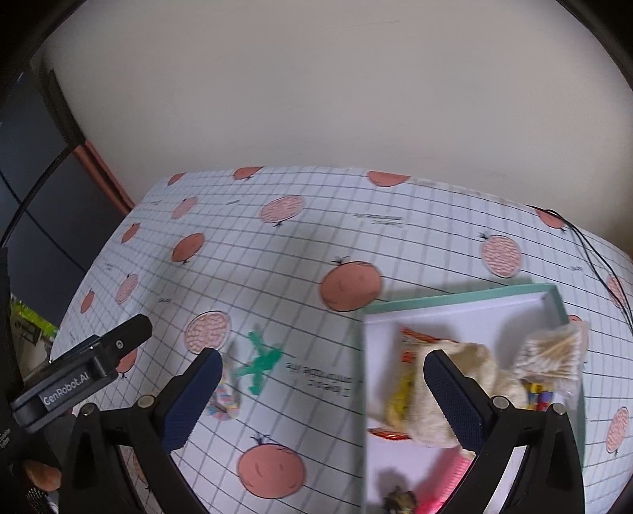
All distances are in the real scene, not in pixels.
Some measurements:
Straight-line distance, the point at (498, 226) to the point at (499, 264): 72 mm.
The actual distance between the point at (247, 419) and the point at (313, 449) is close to 83 mm.
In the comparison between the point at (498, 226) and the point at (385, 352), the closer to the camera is the point at (385, 352).
